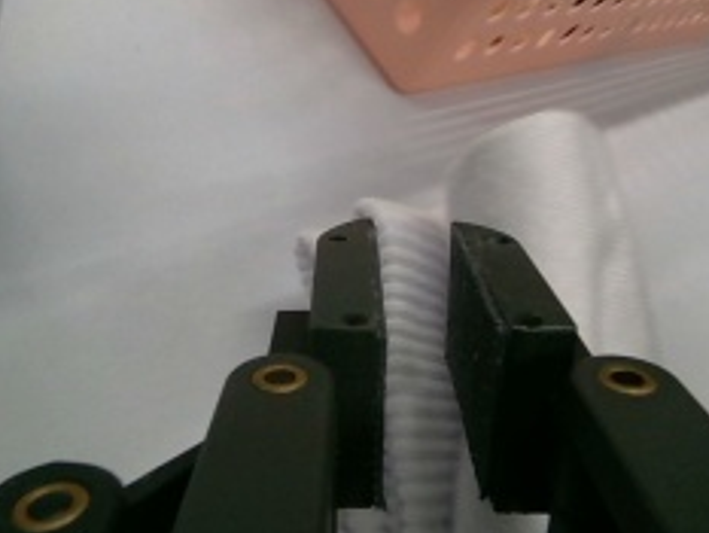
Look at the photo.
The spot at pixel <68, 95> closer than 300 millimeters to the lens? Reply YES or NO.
YES
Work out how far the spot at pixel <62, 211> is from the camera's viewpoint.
13.4 centimeters
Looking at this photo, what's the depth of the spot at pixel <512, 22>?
19.9 centimeters
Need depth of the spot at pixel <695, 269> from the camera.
23.8 centimeters
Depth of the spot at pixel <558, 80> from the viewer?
26.3 centimeters
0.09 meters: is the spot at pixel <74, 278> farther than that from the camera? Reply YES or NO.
YES
